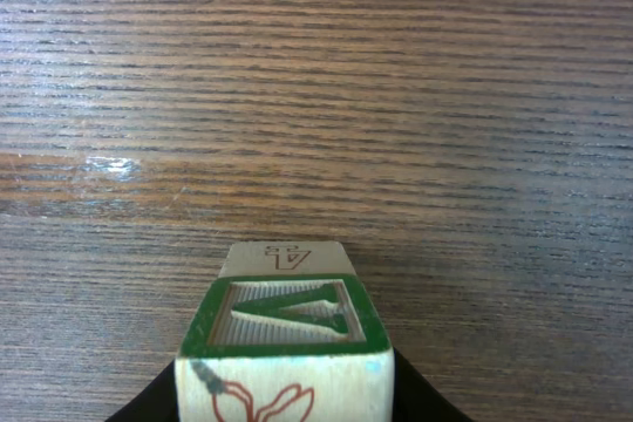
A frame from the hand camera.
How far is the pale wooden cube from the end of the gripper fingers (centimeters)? 3.7 centimeters
